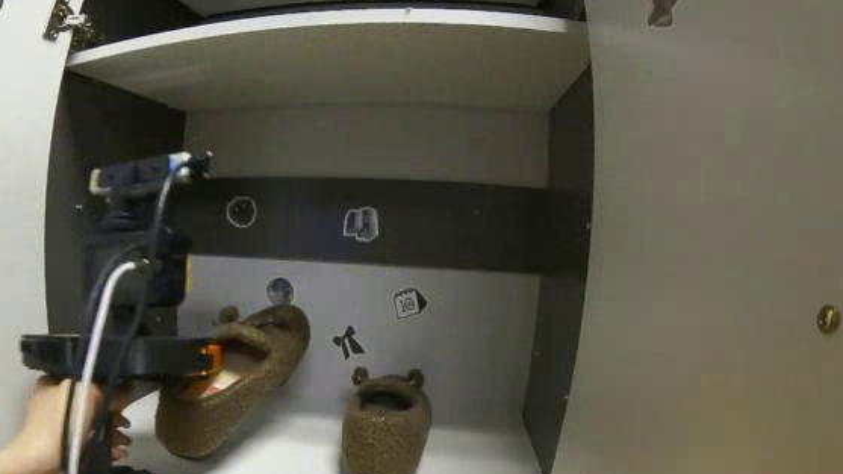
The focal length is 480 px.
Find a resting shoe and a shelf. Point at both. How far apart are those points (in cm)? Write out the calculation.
Resting shoe: at (385, 433), depth ≈ 42.0 cm
Shelf: at (286, 468), depth ≈ 44.6 cm
Difference in the image plane ≈ 10.8 cm
Depth difference = 44.6 - 42.0 = 2.6 cm
Straight-line distance = √(difference in the image plane² + depth difference²) = √(10.8² + 2.6²) = 11.1 cm
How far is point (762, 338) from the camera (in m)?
0.12
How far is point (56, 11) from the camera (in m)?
0.32
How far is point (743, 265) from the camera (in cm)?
13.8
